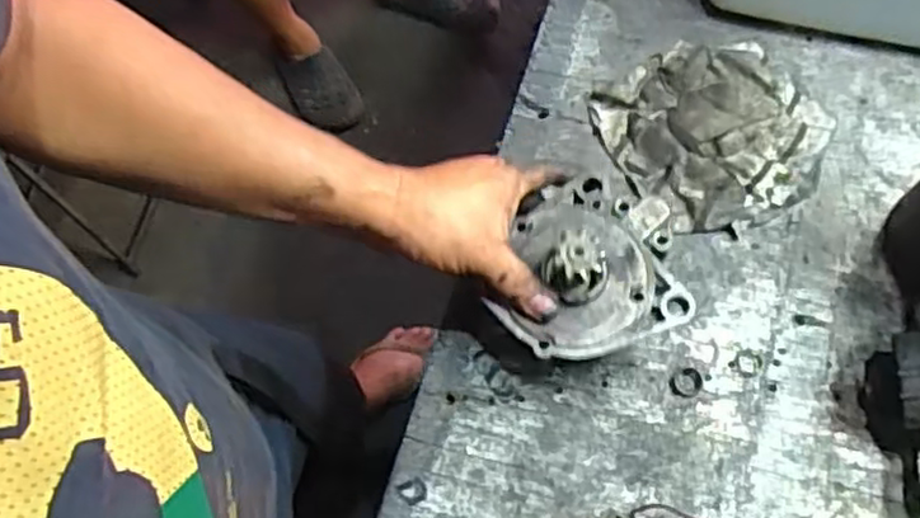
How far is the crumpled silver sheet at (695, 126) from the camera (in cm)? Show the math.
Endpoints: (631, 189), (794, 81)
Real size ≈ 15.7 cm
Size in pixels = √((794 - 631)² + (189 - 81)²) = 196 px
Focal length ≈ 840 px
Depth = focal length × real size / size in pixels = 840 × 15.7 / 196 = 67.3 cm
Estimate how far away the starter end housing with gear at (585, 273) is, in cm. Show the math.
Endpoints: (481, 300), (695, 300)
Real size ≈ 14.4 cm
Size in pixels = 695 - 481 = 214 px
Depth = focal length × real size / size in pixels = 840 × 14.4 / 214 = 56.5 cm
